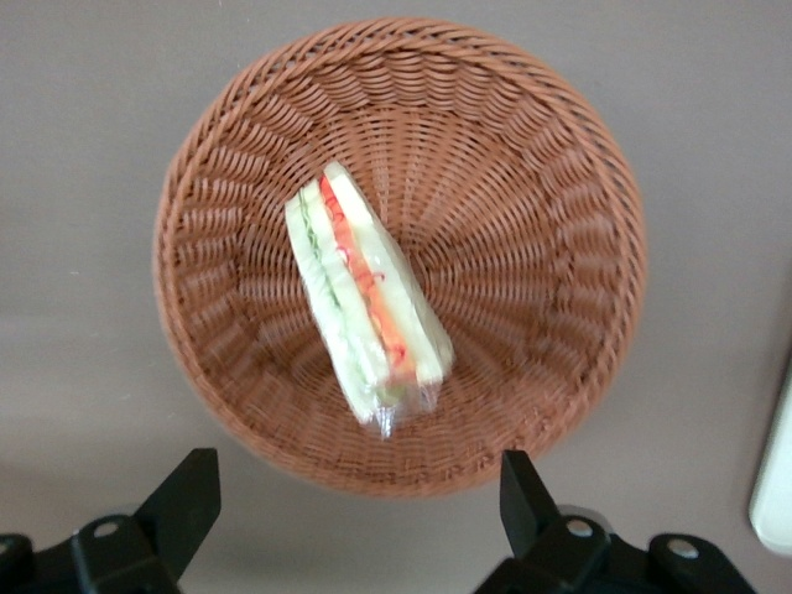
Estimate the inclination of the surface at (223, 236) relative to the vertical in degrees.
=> ~28 deg
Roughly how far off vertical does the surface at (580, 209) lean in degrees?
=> ~27 deg
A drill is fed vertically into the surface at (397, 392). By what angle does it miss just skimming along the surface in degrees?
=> ~74 deg
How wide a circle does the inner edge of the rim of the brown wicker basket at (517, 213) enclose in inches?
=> ~10.8 inches
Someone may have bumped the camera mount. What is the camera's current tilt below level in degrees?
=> ~75 deg
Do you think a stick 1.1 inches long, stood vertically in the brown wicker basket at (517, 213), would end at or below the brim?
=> Yes
